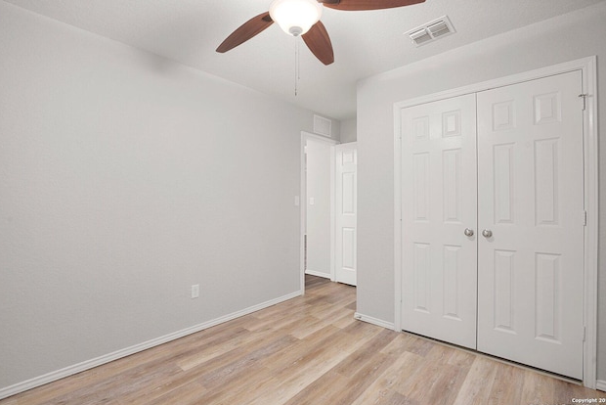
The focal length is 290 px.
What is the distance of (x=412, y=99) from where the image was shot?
8.96 ft

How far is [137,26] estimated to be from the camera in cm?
215

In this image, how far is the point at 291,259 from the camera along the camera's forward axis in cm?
381

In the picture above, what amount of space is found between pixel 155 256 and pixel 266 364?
1.31 metres

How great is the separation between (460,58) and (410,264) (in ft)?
6.10

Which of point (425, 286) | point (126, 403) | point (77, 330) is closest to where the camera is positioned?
point (126, 403)

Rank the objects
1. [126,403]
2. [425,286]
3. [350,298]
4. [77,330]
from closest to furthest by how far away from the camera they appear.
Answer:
[126,403], [77,330], [425,286], [350,298]

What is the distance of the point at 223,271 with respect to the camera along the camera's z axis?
305 cm

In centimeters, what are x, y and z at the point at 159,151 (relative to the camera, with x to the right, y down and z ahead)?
(-128, -46, 258)

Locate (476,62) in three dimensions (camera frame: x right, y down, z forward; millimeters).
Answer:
(1427, -1154, 2403)

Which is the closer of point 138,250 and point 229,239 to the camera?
point 138,250

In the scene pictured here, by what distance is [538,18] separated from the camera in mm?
2075

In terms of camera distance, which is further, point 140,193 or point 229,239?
point 229,239

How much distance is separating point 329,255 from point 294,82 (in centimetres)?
272

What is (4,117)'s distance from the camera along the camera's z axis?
6.12 ft

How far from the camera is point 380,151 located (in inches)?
116

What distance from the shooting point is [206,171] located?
2.92 m

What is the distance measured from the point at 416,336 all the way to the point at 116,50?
3.57 m

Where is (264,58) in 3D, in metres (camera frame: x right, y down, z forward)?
(-0.35, -1.30, 2.61)

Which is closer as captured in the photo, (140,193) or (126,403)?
(126,403)

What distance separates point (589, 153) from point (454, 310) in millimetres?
1499

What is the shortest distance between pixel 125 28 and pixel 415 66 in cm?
245

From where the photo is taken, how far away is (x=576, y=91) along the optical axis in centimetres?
201
